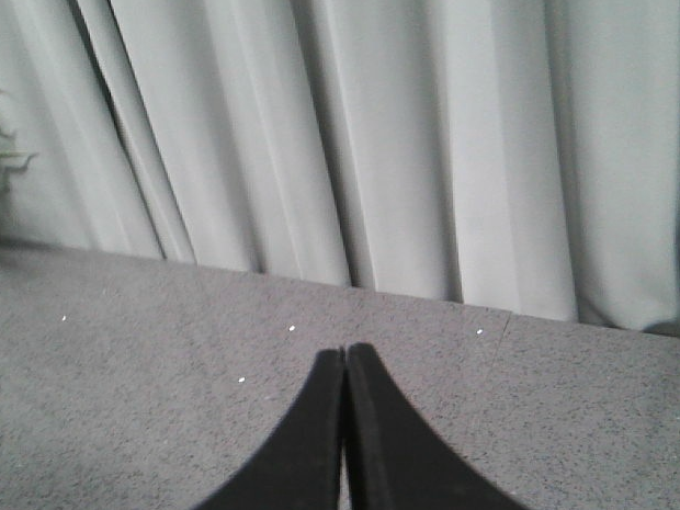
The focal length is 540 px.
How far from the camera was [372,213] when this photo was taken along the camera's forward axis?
66.6 centimetres

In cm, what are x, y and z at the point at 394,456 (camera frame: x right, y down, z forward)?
(0.7, 2.7, 7.3)

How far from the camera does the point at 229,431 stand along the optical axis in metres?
0.538

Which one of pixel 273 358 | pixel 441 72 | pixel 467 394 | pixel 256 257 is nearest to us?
pixel 467 394

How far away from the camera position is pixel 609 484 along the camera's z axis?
42.4cm

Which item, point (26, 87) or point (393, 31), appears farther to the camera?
point (26, 87)

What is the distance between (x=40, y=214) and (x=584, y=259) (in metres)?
0.928

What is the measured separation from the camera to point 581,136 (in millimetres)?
561

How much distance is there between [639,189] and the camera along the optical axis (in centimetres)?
55.5

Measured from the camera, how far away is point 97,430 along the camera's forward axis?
0.571 meters

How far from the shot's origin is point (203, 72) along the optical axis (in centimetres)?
70.5

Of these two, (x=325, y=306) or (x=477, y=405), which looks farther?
(x=325, y=306)

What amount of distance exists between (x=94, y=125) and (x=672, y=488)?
31.92 inches

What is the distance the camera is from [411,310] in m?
0.665

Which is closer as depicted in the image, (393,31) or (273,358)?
(393,31)

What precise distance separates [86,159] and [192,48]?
291 millimetres

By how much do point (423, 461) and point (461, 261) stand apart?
602mm

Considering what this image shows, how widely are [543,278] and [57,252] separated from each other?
0.839 m

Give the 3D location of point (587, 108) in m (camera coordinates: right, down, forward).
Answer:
(0.253, -0.150, 0.546)

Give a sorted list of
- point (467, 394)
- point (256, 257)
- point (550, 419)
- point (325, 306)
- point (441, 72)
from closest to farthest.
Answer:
point (550, 419), point (467, 394), point (441, 72), point (325, 306), point (256, 257)

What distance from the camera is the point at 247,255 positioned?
0.818 m

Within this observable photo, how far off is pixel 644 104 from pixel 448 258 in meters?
0.274

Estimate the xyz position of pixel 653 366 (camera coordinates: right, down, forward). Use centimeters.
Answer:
(30.2, 10.8, 52.2)
